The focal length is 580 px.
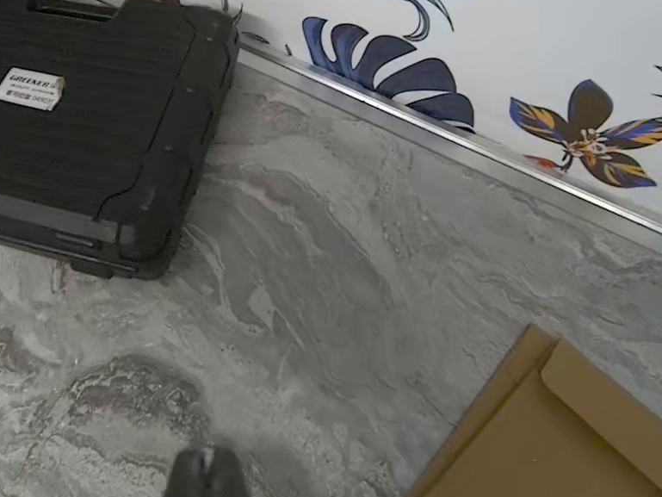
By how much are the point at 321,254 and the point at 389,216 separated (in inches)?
3.01

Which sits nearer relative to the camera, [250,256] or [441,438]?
[441,438]

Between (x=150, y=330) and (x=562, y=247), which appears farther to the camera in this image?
(x=562, y=247)

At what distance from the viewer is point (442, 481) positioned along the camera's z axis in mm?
467

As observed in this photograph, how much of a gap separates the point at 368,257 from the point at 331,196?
0.222 ft

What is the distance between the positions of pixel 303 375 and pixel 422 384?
93mm

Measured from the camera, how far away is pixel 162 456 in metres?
0.447

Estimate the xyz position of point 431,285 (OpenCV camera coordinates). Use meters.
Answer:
(0.082, 0.026, 0.543)

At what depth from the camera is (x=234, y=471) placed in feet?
0.300

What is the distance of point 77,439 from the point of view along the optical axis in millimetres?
442

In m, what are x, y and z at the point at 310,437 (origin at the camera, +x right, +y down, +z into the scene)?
(-0.021, 0.130, 0.470)

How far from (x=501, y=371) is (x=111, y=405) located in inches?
12.20

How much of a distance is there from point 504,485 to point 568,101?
31.0 cm

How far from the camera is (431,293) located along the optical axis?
539 millimetres

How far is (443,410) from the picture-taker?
0.494 m

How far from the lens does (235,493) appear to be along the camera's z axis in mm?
86

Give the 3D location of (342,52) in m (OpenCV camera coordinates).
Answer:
(0.010, -0.206, 0.644)

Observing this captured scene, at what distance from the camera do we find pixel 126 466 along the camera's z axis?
0.440m

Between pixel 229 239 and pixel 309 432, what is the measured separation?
169 millimetres

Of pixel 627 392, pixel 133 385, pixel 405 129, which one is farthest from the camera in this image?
pixel 405 129

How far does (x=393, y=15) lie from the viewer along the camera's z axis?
0.577 m

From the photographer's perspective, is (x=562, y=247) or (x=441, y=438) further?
(x=562, y=247)

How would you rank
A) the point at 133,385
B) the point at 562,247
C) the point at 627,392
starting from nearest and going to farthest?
the point at 133,385 < the point at 627,392 < the point at 562,247
